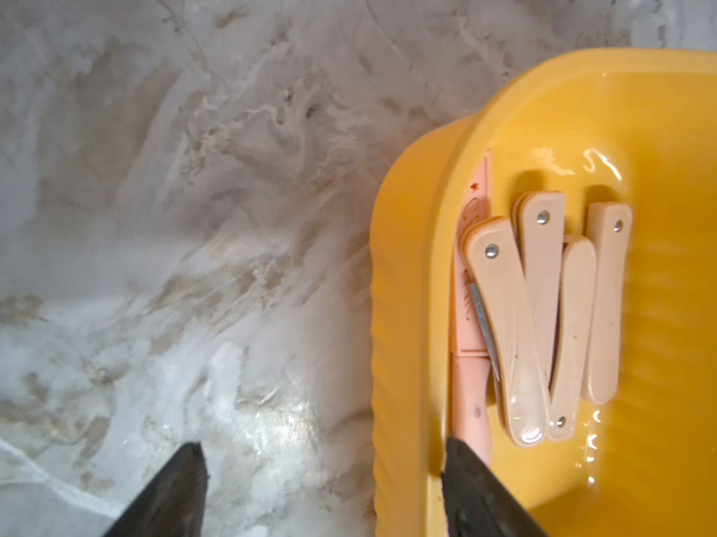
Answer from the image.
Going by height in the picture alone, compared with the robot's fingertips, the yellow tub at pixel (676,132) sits higher.
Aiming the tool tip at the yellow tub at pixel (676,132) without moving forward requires 5.5 inches right and 2.4 inches up.
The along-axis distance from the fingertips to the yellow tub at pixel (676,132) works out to 3.5 inches.
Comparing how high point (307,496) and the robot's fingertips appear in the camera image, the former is lower.
